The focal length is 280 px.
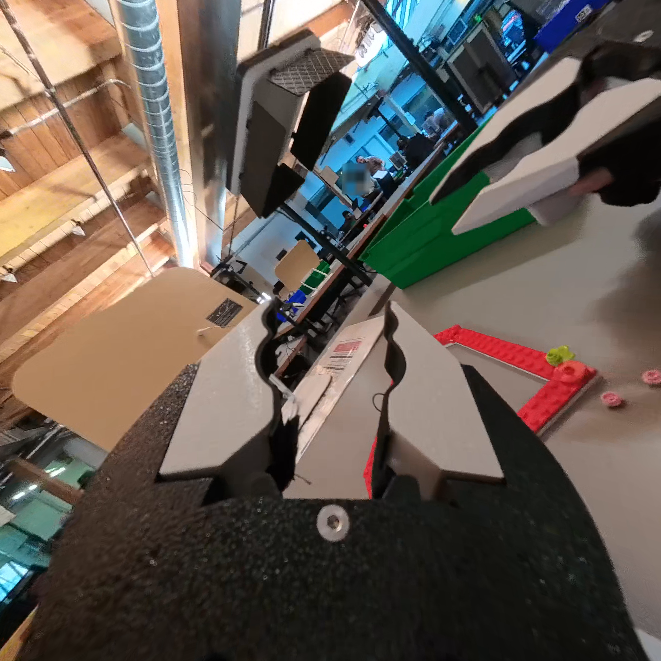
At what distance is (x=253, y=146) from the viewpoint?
50.5 cm

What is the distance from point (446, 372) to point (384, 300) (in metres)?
0.503

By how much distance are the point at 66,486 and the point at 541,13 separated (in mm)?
7678

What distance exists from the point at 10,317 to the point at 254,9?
464.6 cm

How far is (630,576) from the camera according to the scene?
104 mm

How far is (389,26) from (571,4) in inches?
27.54

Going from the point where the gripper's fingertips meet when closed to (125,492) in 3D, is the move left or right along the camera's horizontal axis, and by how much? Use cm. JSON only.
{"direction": "left", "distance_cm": 4.3}

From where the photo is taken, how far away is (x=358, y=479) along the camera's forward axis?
0.260 meters

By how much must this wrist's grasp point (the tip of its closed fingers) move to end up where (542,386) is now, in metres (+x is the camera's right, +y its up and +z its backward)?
(0.138, -0.052, -0.030)

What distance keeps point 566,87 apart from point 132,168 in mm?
4094

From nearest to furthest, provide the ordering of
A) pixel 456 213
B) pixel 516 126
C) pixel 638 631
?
pixel 638 631, pixel 516 126, pixel 456 213

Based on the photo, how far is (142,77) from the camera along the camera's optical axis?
1.976m

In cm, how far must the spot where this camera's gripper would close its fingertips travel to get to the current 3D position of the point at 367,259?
37.5

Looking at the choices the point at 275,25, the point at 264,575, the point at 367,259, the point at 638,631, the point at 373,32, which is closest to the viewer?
the point at 264,575

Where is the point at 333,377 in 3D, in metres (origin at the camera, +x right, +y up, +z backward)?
(0.005, -0.085, -0.501)

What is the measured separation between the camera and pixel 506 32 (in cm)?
405.1

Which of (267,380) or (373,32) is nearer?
(267,380)

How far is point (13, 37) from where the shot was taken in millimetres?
1701

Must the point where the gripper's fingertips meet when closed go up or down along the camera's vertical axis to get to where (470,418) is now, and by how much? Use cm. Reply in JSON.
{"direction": "down", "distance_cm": 3.8}

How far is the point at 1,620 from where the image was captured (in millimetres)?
2809

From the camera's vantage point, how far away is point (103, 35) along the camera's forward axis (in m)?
1.992

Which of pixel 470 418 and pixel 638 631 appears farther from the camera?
pixel 638 631

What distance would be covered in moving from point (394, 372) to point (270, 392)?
0.045 metres

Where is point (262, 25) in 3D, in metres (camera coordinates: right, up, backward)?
(-0.766, 3.435, -3.124)

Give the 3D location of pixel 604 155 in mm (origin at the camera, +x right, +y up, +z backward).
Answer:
(135, 86, -137)

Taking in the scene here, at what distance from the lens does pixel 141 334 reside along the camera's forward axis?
474mm

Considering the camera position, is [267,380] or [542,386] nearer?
[267,380]
